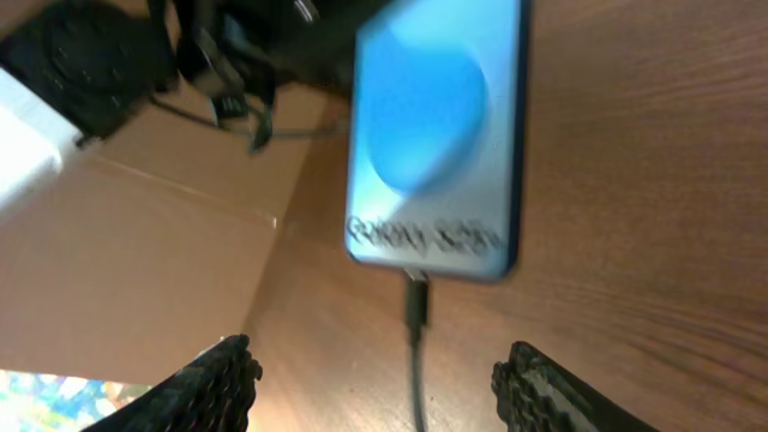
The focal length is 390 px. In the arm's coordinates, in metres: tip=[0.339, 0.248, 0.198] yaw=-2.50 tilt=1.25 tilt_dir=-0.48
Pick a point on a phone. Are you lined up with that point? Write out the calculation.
Phone: pixel (441, 58)
Spot straight below the gripper: (706, 422)
Offset right in the picture ~ 0.028 m (measured in the arm's xy plane; from this camera angle, the point appears left of the landing spot)
Offset up in the picture ~ 0.091 m
Picture right, in the arm's axes = (cos(yaw), sin(yaw)) = (cos(-2.50), sin(-2.50)) = (-0.801, -0.598)
Picture up, in the arm's axes = (-sin(yaw), cos(yaw)) = (0.598, -0.801)
Move = offset right * picture right + offset up * picture up = 0.028 * (-0.801, -0.598) + 0.091 * (0.598, -0.801) = (0.032, -0.090) m
Target = tip + move = (0.339, 0.248) + (0.032, -0.090) = (0.371, 0.158) m
Length of the move = sqrt(0.032**2 + (-0.090)**2) = 0.096 m
Lined up (within 0.02 m)? 0.096 >= 0.02, so no
